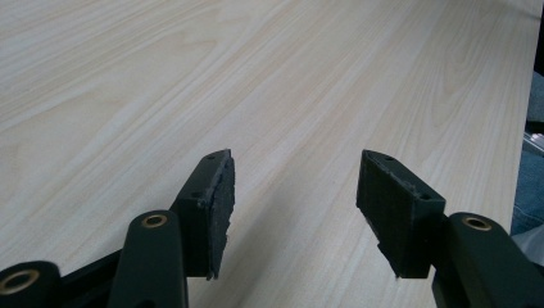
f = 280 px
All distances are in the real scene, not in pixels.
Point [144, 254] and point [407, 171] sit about 2.9in from each other.
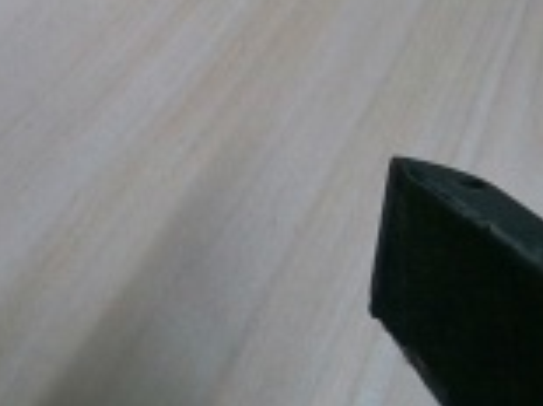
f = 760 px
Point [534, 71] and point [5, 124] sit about 4.9in from each other.
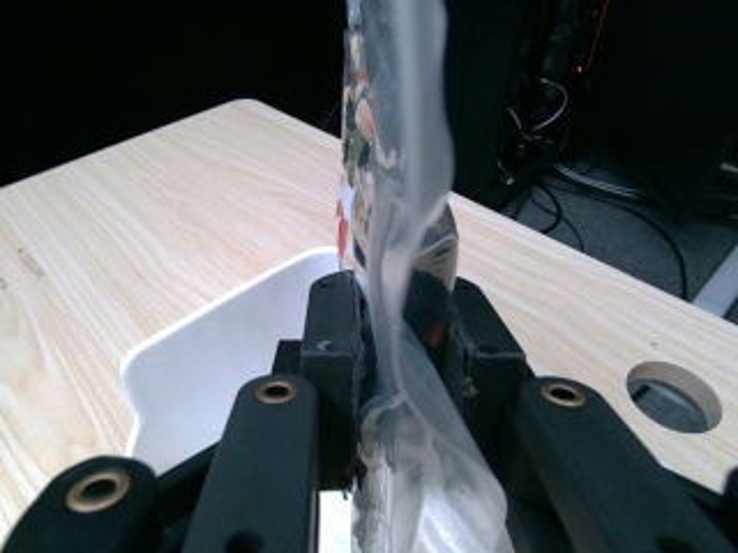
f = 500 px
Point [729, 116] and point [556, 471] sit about 56.6in from each other.
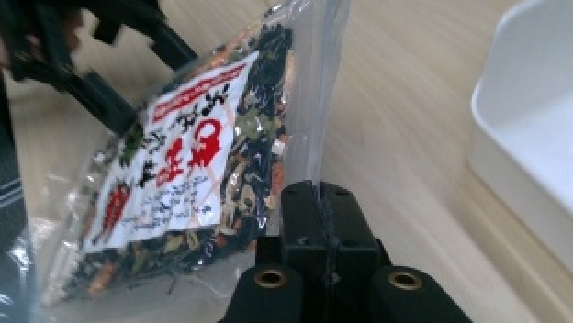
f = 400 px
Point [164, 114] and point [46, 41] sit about 3.4in from each other.
